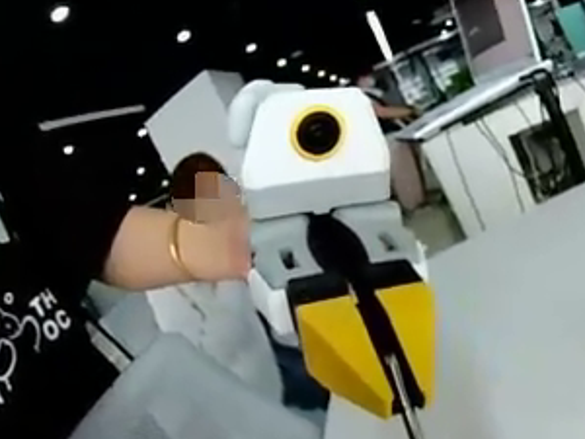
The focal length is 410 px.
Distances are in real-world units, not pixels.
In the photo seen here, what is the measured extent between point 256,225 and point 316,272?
0.063 m

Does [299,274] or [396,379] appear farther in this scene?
[299,274]

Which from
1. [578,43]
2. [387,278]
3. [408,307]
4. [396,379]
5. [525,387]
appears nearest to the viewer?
[396,379]

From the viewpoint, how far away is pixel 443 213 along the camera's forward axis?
341.9 centimetres

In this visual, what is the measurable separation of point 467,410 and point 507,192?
1.809m

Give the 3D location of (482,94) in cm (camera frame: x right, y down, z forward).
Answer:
(26.6, -19.7, 55.2)

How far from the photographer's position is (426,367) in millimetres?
110

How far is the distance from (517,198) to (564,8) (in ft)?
3.147

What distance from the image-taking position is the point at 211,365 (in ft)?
1.087

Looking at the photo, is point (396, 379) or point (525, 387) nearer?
point (396, 379)

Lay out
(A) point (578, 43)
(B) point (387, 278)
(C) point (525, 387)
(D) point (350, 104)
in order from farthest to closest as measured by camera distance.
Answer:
(A) point (578, 43)
(C) point (525, 387)
(D) point (350, 104)
(B) point (387, 278)

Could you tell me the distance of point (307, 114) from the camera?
0.199 metres

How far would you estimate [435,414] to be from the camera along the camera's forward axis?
0.264 metres

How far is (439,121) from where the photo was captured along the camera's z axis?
57.0 cm

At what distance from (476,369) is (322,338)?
0.217 meters

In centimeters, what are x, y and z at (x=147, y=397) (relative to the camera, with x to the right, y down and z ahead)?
(-11.7, 12.2, 27.8)

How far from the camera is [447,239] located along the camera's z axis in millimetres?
2814

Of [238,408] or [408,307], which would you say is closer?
[408,307]

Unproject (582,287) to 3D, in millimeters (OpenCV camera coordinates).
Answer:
(243, 52, 286)

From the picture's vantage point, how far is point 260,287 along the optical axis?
0.169 metres

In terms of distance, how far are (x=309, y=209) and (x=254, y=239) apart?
3.3cm

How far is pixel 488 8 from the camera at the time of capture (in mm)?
660

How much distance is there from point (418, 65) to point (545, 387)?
16.548ft
